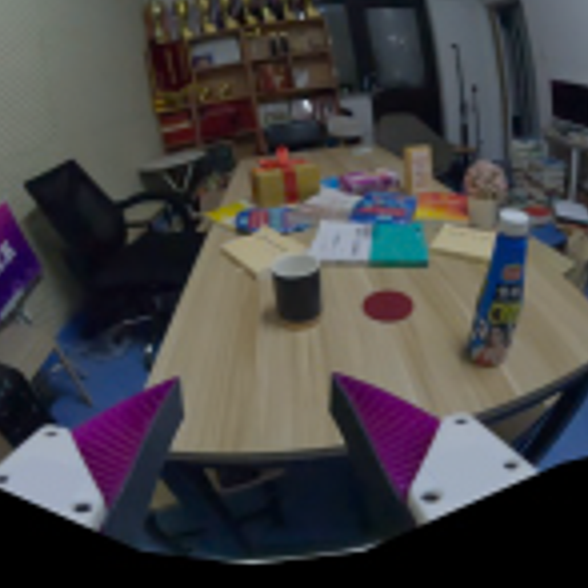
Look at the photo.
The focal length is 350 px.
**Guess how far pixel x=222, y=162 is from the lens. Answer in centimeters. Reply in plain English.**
Pixel x=222, y=162 sits 306.1 cm from the camera.

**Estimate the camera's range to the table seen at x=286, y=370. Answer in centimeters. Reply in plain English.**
The table seen at x=286, y=370 has a depth from the camera of 49.7 cm.

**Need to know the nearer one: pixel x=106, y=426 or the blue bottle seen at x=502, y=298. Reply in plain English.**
Comparing pixel x=106, y=426 and the blue bottle seen at x=502, y=298, the smaller distance from the camera belongs to pixel x=106, y=426.

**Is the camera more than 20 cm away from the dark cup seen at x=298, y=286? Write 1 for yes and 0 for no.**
1

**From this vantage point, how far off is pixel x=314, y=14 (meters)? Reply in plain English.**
Pixel x=314, y=14 has a depth from the camera of 2.578 m.

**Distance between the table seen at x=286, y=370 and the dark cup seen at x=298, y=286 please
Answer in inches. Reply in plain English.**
As the crow flies, the table seen at x=286, y=370 to the dark cup seen at x=298, y=286 is 5.2 in.

